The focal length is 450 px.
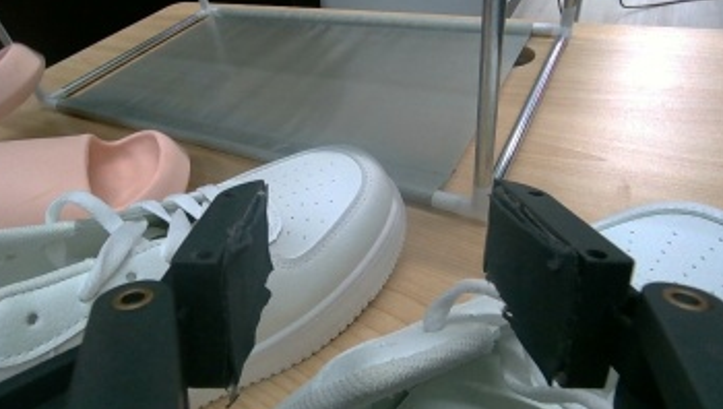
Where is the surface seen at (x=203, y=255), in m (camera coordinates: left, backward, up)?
(0.026, -0.074, -0.008)

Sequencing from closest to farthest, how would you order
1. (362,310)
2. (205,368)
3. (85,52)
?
(205,368), (362,310), (85,52)

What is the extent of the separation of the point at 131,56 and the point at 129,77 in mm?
59

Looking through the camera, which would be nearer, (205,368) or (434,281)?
(205,368)

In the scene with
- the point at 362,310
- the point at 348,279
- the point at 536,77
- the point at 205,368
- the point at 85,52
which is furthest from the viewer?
the point at 85,52

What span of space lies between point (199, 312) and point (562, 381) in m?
0.061

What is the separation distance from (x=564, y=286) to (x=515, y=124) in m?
0.275

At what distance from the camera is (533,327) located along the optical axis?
8.3cm

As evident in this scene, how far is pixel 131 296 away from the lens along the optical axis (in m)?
0.067

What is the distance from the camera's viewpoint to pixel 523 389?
0.392 ft

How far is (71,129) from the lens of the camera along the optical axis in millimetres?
428

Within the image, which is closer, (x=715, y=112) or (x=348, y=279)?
(x=348, y=279)

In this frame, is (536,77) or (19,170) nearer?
(19,170)

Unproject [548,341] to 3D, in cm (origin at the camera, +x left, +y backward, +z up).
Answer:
(-3.2, -7.8, -2.3)

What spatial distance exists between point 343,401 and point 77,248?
14.0cm

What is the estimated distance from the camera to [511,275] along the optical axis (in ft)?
0.295

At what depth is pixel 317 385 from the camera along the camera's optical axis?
0.344 ft

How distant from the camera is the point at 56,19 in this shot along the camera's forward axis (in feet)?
3.605

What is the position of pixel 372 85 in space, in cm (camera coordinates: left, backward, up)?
(-1.0, -40.2, 10.7)

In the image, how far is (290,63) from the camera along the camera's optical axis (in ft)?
1.512

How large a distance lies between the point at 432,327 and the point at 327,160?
13.8 centimetres

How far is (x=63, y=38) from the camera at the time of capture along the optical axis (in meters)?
1.124

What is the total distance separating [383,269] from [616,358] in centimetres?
16.5
